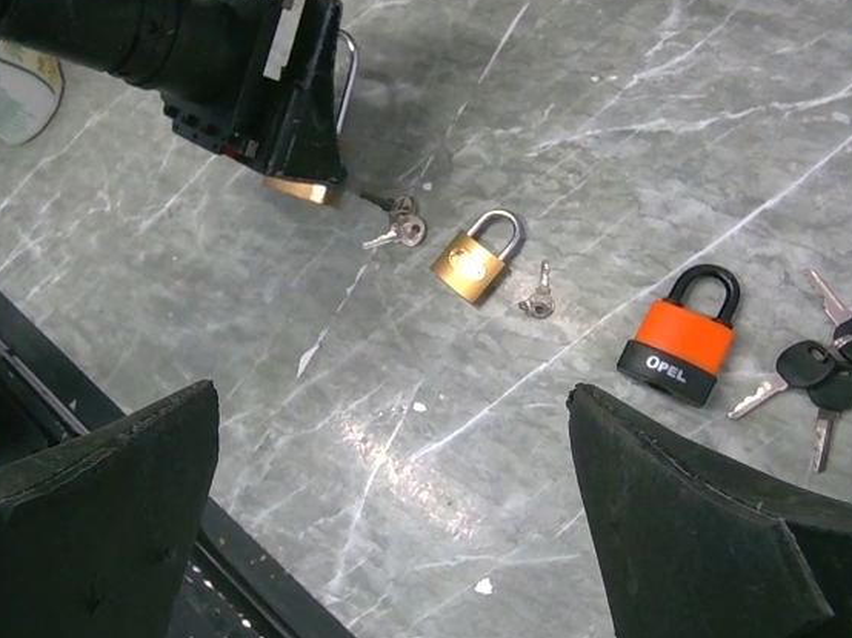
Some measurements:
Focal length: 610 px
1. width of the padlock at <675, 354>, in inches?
Around 1.6 inches, I'd say.
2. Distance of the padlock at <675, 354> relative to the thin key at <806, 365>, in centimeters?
They're about 6.2 centimeters apart.
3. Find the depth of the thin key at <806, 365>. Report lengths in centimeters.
29.3 centimeters or so.
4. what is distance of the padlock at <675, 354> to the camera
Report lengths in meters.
I'd estimate 0.300 meters.
